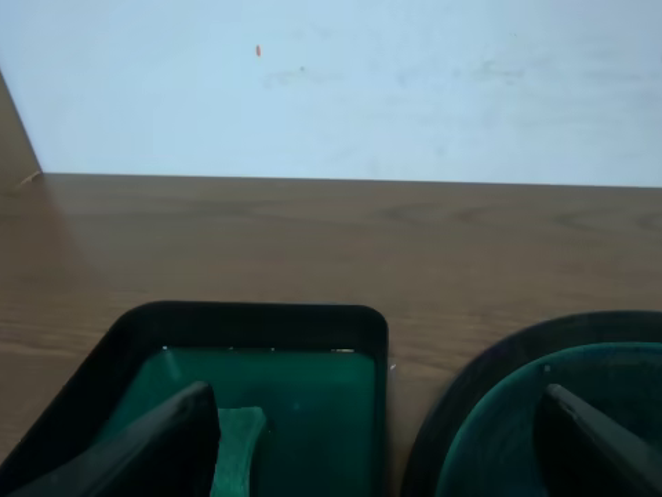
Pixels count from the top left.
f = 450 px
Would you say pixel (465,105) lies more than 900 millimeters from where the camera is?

no

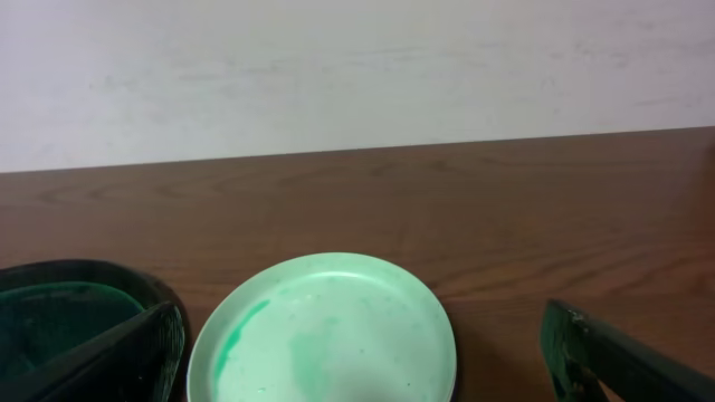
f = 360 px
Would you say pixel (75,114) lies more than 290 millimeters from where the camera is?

yes

